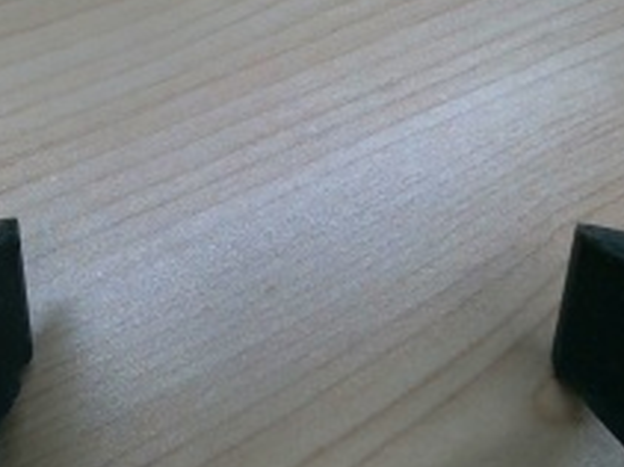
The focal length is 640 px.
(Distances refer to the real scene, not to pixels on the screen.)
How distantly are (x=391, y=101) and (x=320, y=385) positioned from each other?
0.058 metres

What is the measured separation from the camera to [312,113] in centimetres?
12.4

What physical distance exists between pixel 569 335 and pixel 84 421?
72 mm

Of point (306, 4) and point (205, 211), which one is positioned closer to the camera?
point (205, 211)

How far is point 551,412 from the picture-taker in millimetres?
103

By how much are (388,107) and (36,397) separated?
0.268 feet

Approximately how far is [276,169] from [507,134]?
0.147 ft

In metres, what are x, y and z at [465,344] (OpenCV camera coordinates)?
(0.024, 0.018, 0.106)

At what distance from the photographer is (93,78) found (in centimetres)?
12.2

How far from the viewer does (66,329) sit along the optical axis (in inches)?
3.89

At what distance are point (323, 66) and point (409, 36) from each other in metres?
0.020

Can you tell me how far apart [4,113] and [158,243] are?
0.041 metres

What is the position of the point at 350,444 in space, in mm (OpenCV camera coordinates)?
(5, 31, 97)

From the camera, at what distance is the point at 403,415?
10.0cm

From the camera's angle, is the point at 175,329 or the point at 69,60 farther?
the point at 69,60

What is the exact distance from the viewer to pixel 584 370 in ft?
0.303

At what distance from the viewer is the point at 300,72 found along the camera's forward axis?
0.128 meters

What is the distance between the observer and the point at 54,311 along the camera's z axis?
100mm

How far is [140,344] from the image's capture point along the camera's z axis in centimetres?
9.9

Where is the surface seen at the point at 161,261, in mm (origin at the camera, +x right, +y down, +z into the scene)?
(-26, 5, 106)

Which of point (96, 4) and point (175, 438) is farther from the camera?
point (96, 4)
